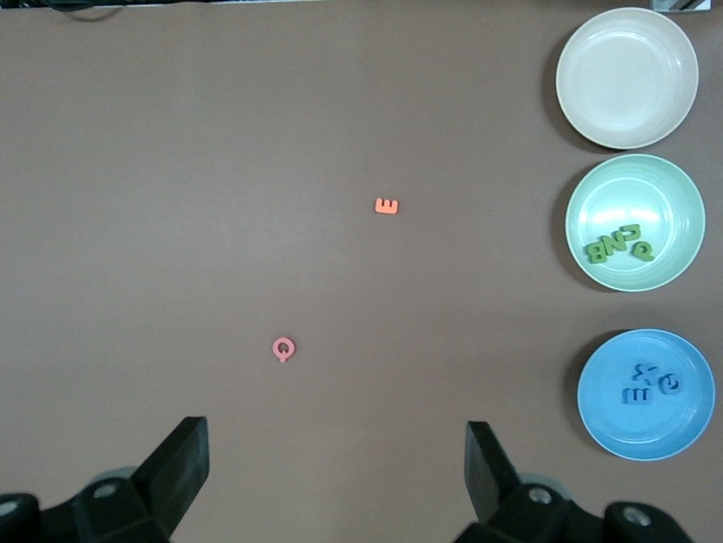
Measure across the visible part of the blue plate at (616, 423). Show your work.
Real span ≈ 19.8 cm
Edges: (646, 329), (646, 460)
Apparent span = 460 - 329 = 131 px
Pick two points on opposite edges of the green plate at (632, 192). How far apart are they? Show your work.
Real span ≈ 19.9 cm
Edges: (635, 154), (635, 292)
Apparent span = 292 - 154 = 138 px
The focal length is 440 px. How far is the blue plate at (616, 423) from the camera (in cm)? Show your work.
Distance from the camera = focal length × real span / apparent span = 440 × 19.8 / 131 = 66.5 cm
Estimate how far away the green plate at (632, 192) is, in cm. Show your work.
Distance from the camera = focal length × real span / apparent span = 440 × 19.9 / 138 = 63.4 cm
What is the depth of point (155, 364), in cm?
69.2
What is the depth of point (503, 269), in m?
0.663
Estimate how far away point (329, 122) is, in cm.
66.4
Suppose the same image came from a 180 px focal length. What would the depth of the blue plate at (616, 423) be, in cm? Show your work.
Distance from the camera = focal length × real span / apparent span = 180 × 19.8 / 131 = 27.2 cm
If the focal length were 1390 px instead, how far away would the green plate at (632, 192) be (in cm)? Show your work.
Distance from the camera = focal length × real span / apparent span = 1390 × 19.9 / 138 = 200.4 cm
